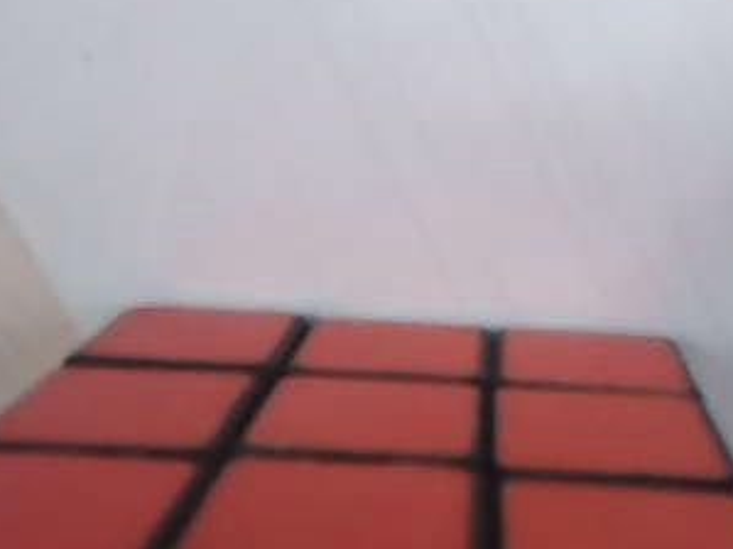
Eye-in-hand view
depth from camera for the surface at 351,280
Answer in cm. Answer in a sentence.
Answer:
The depth of the surface at 351,280 is 12.0 cm.
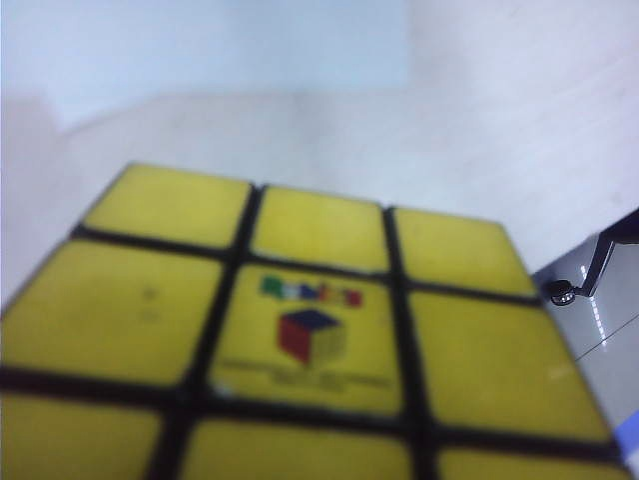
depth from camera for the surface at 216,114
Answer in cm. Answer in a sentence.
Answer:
The depth of the surface at 216,114 is 18.2 cm.
